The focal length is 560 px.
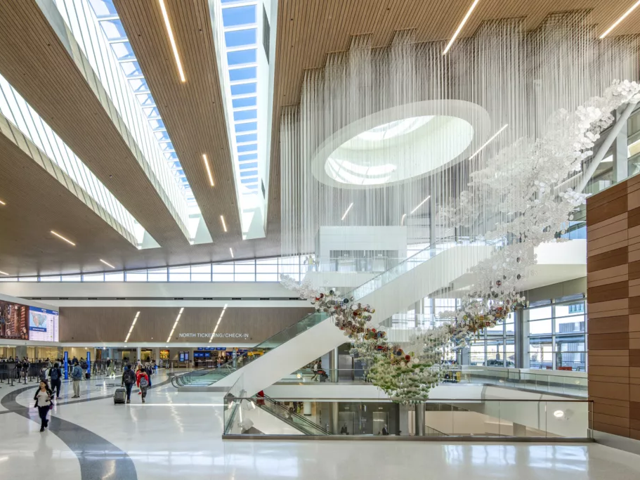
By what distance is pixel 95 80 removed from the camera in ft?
40.5

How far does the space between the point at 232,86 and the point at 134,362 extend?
30.6 m

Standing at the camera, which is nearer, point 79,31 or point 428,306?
point 79,31

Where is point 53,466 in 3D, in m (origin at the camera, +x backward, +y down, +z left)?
(-8.06, 3.31, 3.89)

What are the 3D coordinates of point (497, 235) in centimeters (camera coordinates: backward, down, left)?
(-1087, -10, -345)

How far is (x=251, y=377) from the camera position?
18853 mm

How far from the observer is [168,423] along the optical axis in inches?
501

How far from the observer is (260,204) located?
97.2 ft

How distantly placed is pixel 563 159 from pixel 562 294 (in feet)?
42.5

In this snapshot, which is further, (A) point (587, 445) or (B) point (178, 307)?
(B) point (178, 307)

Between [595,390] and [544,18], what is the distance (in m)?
6.95

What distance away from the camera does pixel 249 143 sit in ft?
65.8

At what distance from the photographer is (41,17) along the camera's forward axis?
31.1 ft

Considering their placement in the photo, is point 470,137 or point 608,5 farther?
point 470,137

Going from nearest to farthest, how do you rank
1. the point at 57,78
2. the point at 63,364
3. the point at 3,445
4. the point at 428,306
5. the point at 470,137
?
the point at 3,445 < the point at 57,78 < the point at 470,137 < the point at 428,306 < the point at 63,364

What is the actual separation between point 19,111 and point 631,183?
14093mm

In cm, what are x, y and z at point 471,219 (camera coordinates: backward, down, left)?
(-1151, -42, -311)

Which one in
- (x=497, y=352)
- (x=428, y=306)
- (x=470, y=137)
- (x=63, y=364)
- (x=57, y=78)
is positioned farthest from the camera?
(x=63, y=364)

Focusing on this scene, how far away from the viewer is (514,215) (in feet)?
36.6

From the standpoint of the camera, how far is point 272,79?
12718 mm

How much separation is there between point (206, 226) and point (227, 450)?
66.1ft

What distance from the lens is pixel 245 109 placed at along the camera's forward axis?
17.2m

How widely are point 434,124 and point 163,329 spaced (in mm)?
30001
